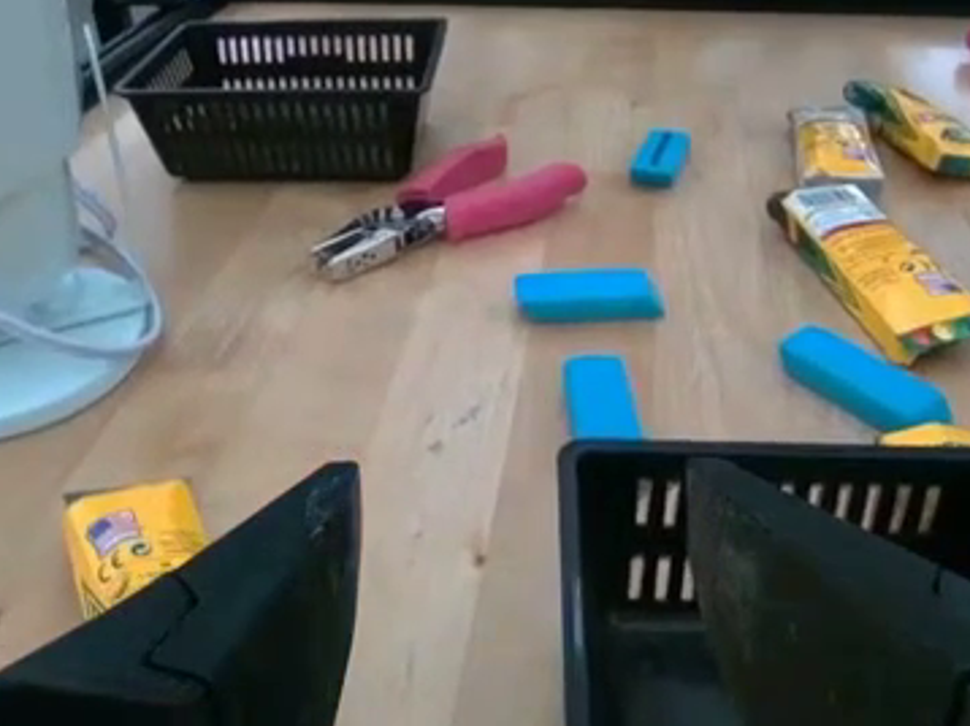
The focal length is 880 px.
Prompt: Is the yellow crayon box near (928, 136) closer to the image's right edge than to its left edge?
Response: yes

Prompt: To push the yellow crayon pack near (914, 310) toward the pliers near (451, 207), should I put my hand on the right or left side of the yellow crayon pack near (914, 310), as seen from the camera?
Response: right

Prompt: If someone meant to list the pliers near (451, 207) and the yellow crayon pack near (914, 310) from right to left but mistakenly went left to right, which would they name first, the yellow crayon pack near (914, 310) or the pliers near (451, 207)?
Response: the pliers

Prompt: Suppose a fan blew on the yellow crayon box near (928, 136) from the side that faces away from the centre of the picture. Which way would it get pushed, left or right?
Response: left

